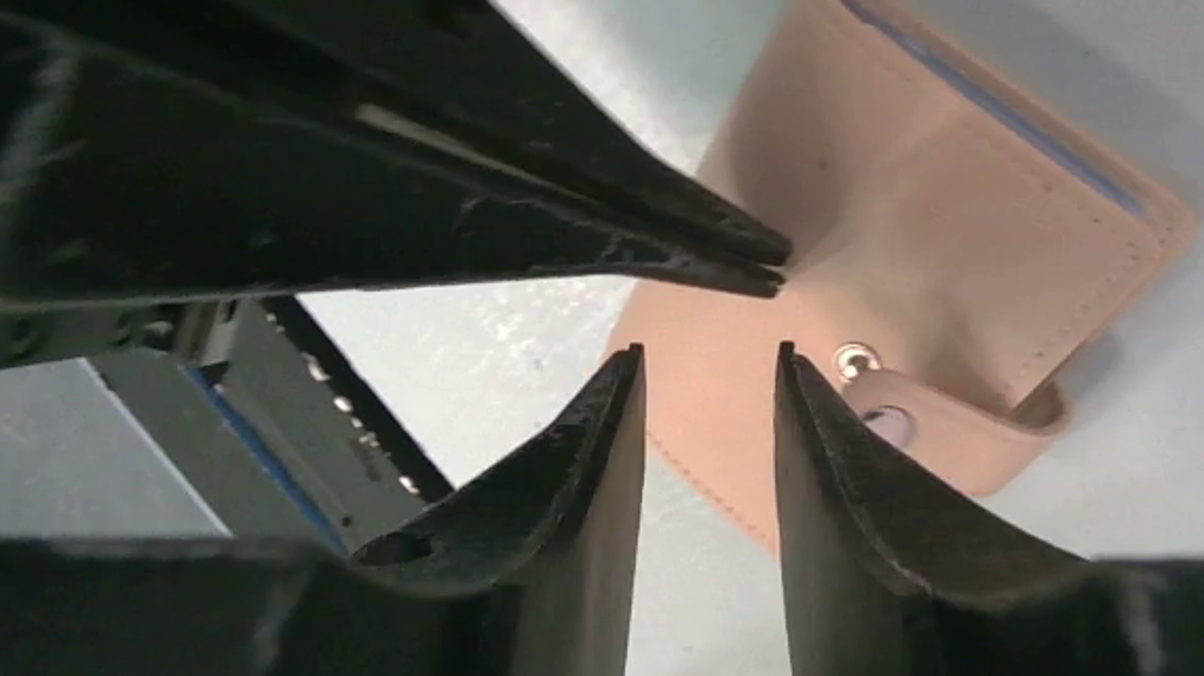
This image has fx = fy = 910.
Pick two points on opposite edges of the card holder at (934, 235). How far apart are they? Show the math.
Real size ≈ 10.4 cm
Edge pixels: (724, 511), (1015, 85)
Apparent size = √((1015 - 724)² + (511 - 85)²) = 516 px
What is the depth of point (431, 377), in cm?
26.8
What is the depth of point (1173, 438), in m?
0.170
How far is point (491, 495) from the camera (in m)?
0.087
